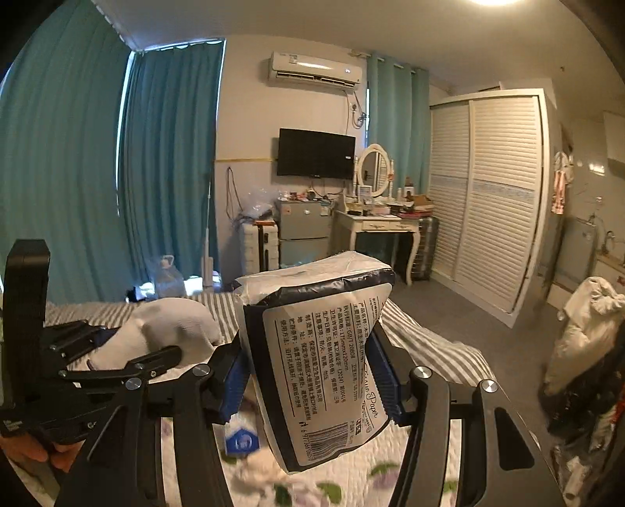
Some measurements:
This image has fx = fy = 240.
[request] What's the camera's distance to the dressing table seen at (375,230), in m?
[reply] 2.046
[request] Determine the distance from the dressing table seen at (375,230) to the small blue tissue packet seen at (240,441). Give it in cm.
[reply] 196.7
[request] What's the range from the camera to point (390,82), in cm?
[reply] 194.6
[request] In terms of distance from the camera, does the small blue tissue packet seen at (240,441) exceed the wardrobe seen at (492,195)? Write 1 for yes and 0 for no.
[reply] 0
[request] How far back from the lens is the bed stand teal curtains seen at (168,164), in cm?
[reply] 175.7
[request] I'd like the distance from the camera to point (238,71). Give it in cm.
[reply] 162.8
